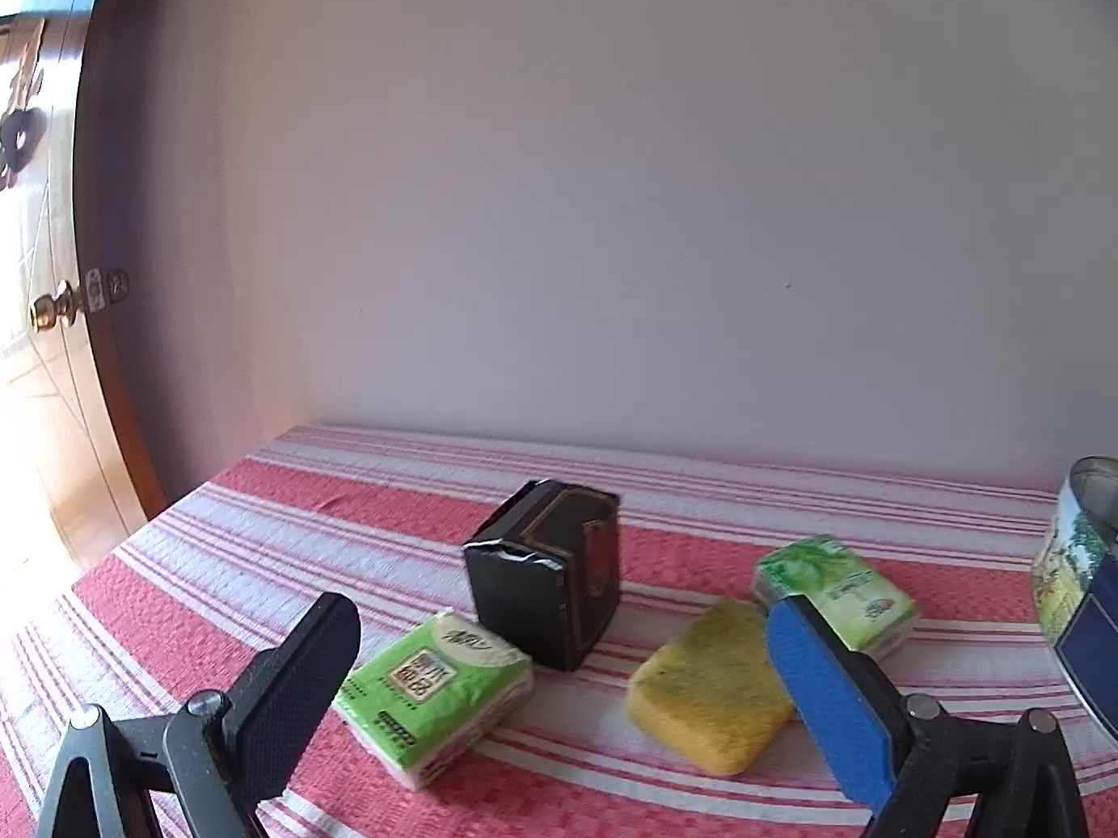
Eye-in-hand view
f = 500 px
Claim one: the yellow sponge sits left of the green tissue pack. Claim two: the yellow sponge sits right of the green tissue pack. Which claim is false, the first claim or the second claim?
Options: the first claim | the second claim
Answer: the first claim
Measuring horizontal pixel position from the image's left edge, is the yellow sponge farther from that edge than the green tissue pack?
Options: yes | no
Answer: yes
